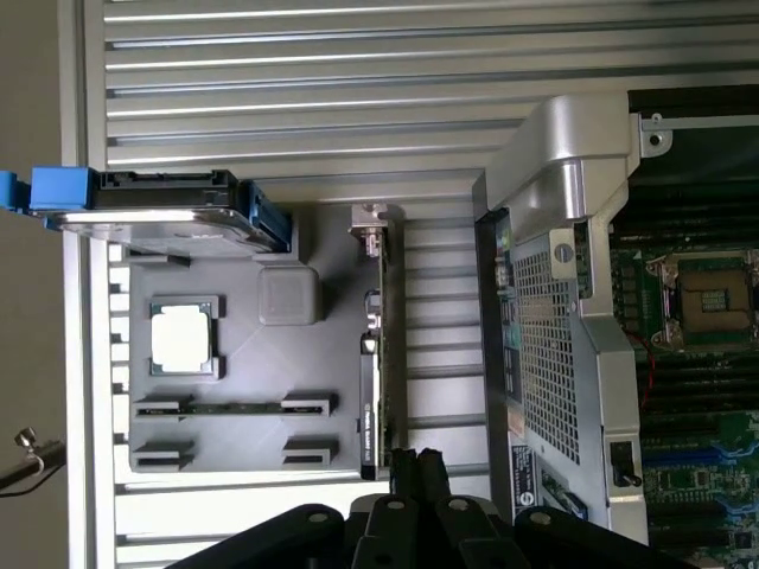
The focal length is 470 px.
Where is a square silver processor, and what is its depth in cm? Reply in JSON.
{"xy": [183, 331], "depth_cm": 35.2}
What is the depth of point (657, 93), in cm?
21.2
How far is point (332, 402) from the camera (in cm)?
36.7
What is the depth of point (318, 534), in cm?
9.5
